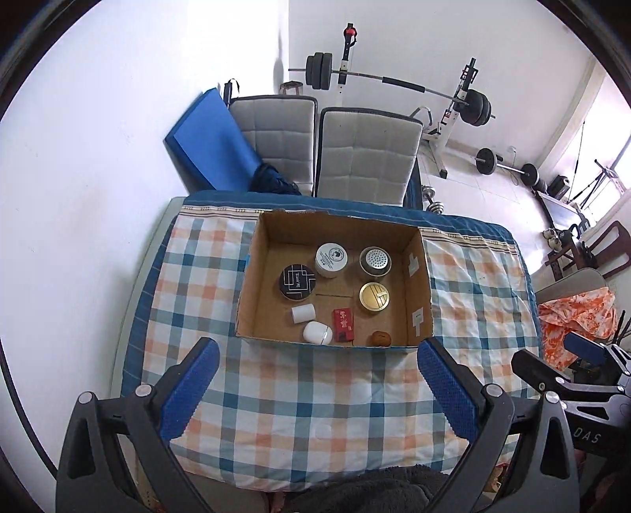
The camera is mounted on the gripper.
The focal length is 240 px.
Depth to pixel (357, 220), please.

Looks like 0.492m.

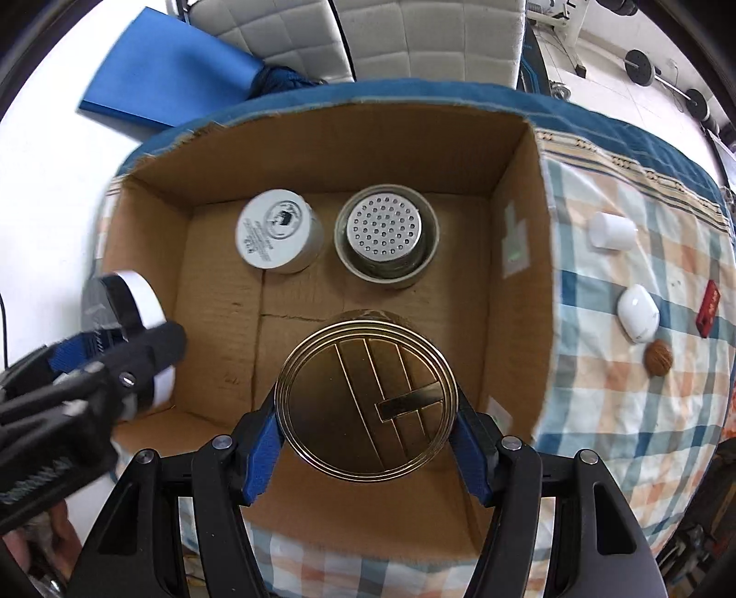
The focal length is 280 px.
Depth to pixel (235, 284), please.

Looks like 0.262m.

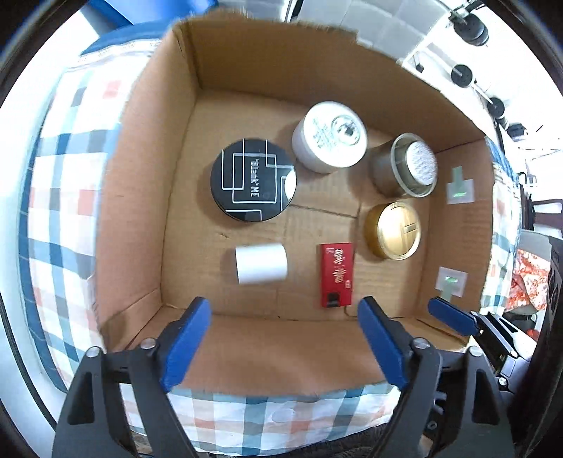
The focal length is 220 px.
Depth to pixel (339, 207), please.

Looks like 0.232m.

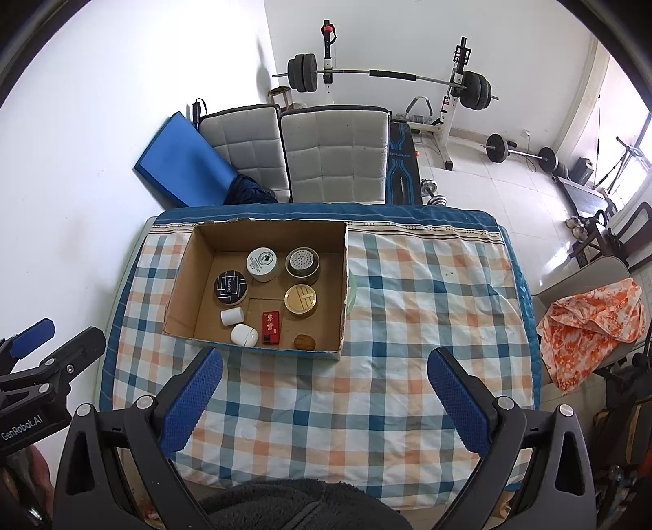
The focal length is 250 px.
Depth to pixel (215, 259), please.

Looks like 0.595m.

